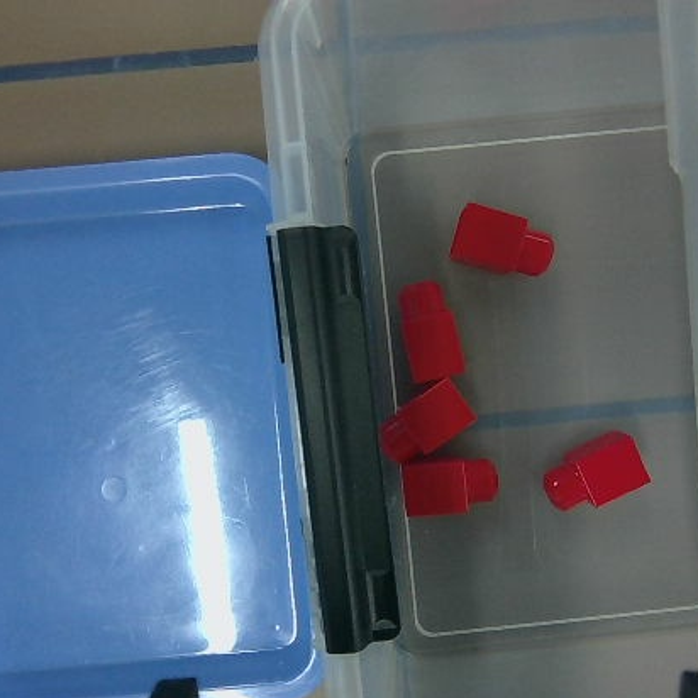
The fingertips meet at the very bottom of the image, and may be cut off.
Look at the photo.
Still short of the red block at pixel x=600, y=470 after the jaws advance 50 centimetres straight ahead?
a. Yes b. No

b.

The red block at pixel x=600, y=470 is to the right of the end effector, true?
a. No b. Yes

b.

